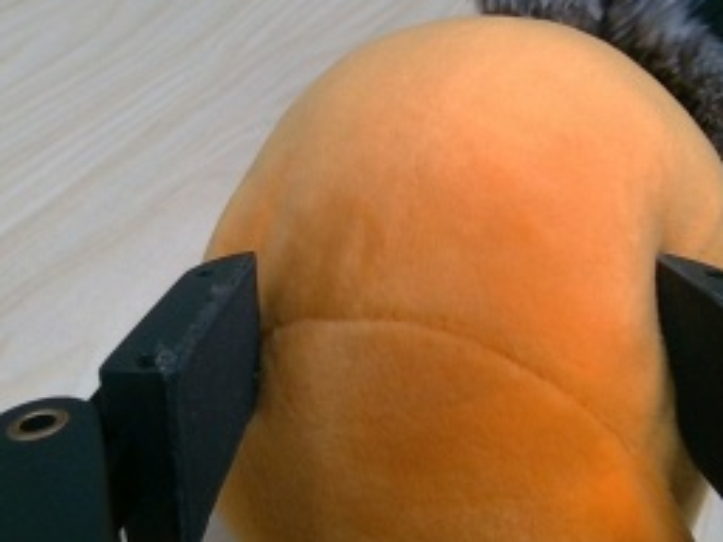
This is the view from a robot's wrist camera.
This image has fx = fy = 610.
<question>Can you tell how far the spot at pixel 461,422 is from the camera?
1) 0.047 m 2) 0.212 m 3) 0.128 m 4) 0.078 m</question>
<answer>4) 0.078 m</answer>
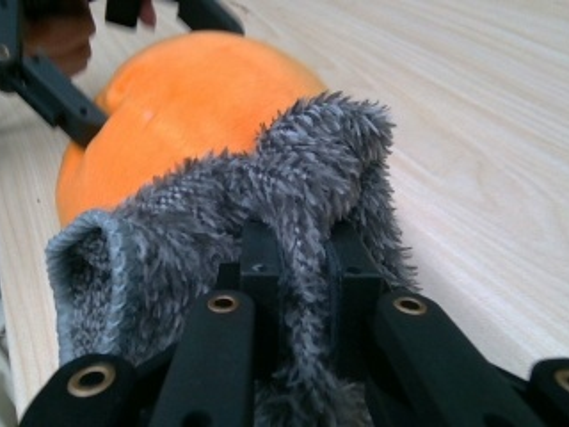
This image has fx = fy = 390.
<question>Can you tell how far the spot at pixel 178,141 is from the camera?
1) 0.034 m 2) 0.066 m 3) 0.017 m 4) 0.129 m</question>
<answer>4) 0.129 m</answer>
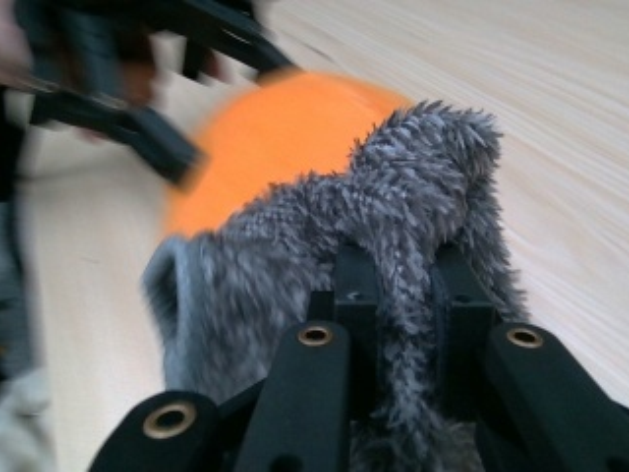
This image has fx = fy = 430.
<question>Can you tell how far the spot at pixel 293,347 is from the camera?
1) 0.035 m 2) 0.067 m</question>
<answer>2) 0.067 m</answer>
